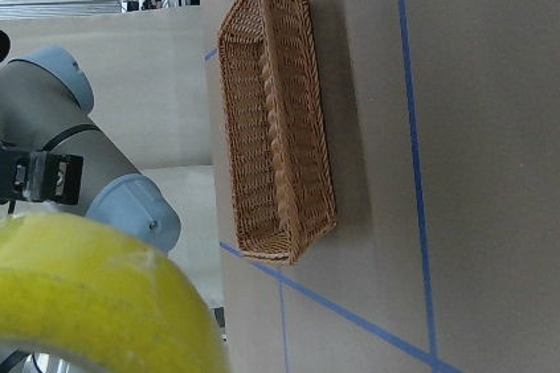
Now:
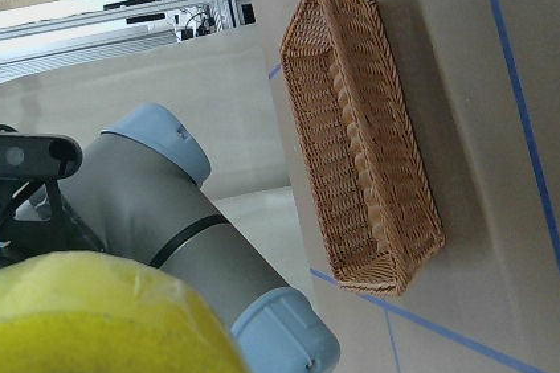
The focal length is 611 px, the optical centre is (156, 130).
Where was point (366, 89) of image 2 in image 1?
[288, 80]
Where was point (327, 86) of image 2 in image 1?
[256, 73]
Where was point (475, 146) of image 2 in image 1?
[372, 141]
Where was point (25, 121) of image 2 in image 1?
out of view
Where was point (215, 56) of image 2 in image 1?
[157, 31]
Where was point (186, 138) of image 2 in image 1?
moved
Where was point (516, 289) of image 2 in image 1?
[387, 267]
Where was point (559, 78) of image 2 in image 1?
[443, 91]
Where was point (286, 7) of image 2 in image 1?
out of view
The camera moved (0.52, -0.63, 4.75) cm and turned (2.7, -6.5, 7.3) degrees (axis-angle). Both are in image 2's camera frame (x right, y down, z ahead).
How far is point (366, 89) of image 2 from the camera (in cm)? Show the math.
Same point in image 1: (288, 80)
Lens distortion: small
Without the rotation = (288, 80) rotated by (-2.7, 6.5, -7.3) degrees = (356, 86)
Disparity in x = 356 - 366 = -10 px
Pixels from centre = 356 - 156 = 200 px
Depth = (focal length * move right - pixels from centre * move ahead) / disparity = (611 * 0.52 - 200 * 4.75) / (-10) = (317.72 - 950) / (-10) = -632.28 / (-10) = 63.2 cm
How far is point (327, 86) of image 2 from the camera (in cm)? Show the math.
Same point in image 1: (256, 73)
Lens distortion: small
Without the rotation = (256, 73) rotated by (-2.7, 6.5, -7.3) degrees = (322, 84)
Disparity in x = 322 - 327 = -5 px, too small to triangulate
Estimated depth ~ 83.7 cm
